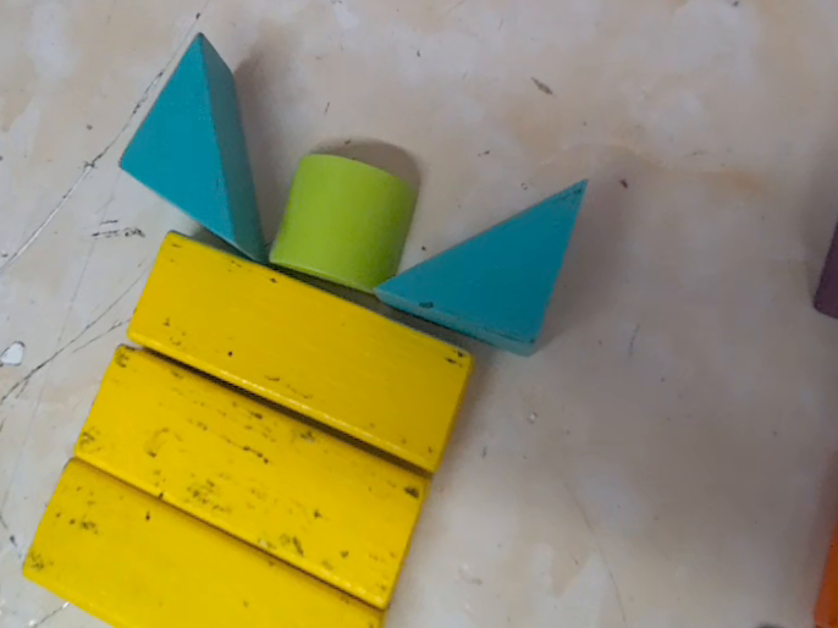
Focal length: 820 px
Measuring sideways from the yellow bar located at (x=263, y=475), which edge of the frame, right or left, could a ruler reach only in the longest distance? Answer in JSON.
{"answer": "right"}

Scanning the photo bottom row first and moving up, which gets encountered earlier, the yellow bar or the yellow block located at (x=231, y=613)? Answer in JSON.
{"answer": "the yellow block"}

